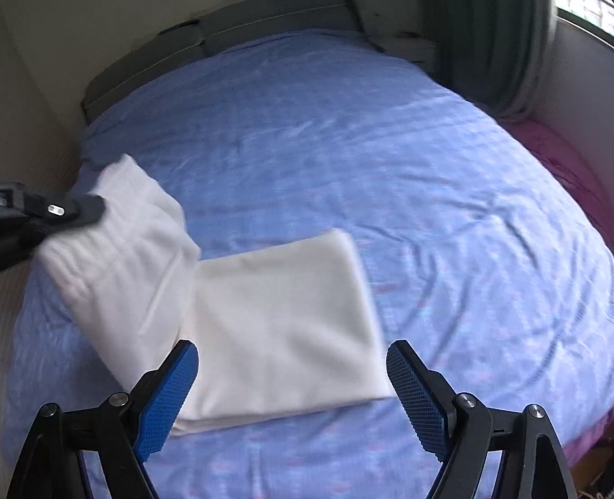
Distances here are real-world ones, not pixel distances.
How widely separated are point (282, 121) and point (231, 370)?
0.63 meters

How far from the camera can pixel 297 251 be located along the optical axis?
405mm

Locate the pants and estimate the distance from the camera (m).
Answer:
(279, 329), 0.365 m

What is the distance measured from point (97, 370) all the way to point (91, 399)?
0.06m

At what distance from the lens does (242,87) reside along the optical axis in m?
0.95

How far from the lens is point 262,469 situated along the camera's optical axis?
0.27 meters

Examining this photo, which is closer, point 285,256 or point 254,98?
point 285,256

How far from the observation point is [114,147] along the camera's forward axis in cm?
95.1

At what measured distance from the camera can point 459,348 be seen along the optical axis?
1.001ft

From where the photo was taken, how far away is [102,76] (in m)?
1.17

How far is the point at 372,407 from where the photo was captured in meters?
0.29

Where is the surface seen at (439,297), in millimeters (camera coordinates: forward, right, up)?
(350, 185, -64)

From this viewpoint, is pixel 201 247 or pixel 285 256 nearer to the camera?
pixel 285 256

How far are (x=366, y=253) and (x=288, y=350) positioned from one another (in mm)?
183

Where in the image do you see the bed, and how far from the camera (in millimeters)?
(378, 159), 535 millimeters

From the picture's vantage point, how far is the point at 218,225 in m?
0.50

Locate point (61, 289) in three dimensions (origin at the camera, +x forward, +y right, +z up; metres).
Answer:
(0.120, -0.151, -0.022)

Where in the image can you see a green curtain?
(490, 24)

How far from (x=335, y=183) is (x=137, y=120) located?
1076 millimetres
